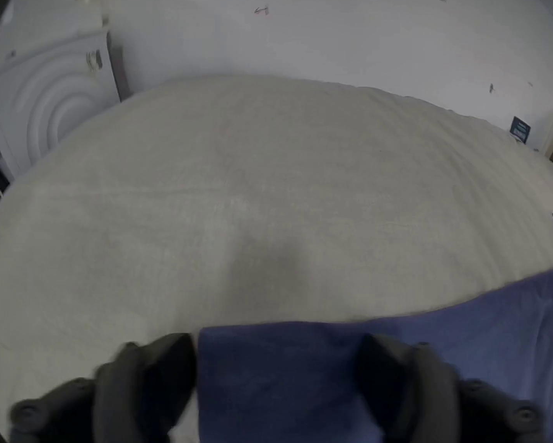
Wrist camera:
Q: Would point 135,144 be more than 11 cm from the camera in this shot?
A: yes
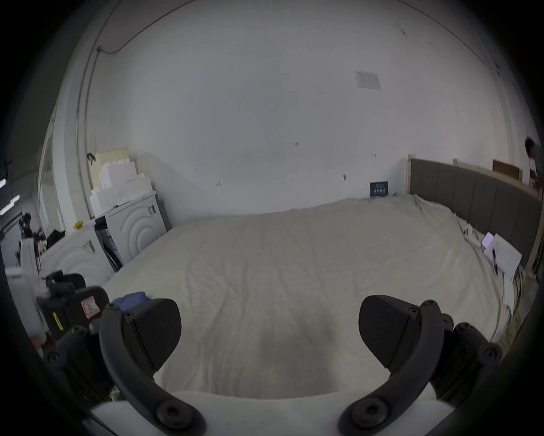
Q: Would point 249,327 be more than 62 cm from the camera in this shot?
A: no
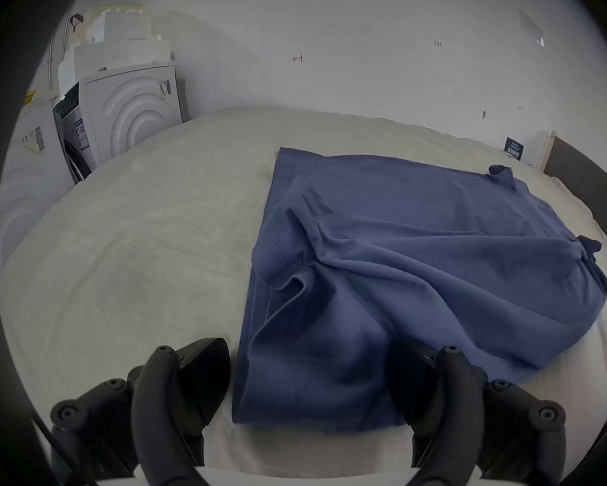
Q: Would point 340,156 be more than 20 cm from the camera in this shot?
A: yes
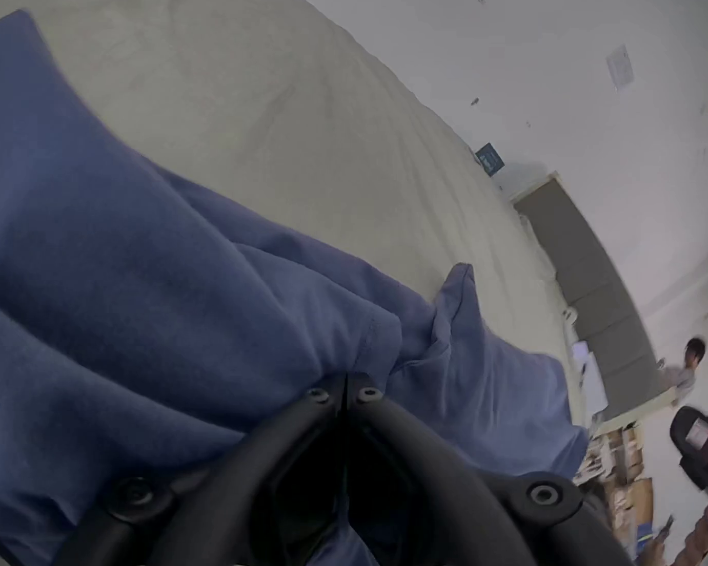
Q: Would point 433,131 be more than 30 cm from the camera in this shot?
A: yes
